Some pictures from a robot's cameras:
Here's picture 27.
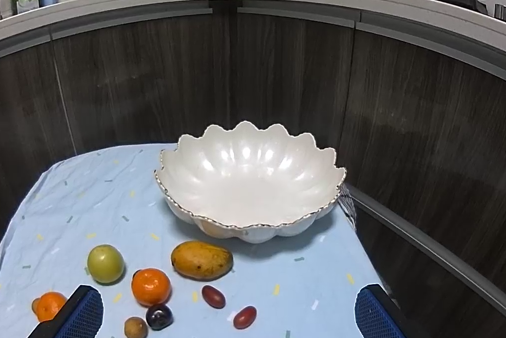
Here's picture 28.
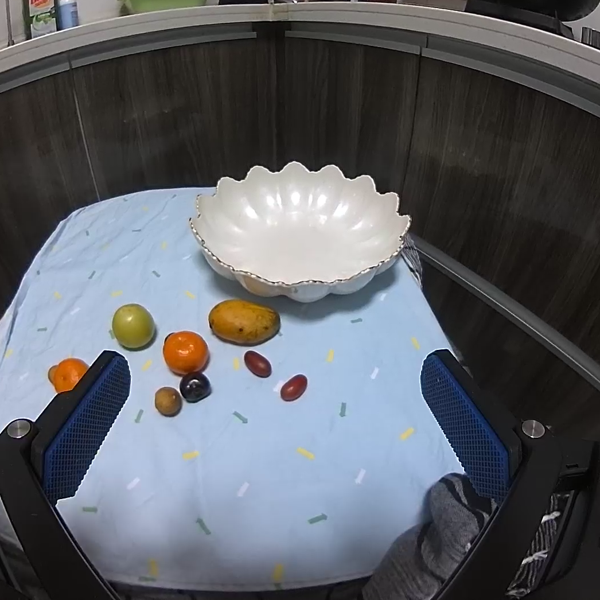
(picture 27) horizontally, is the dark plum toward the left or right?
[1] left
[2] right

[1]

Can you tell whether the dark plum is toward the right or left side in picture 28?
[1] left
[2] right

[1]

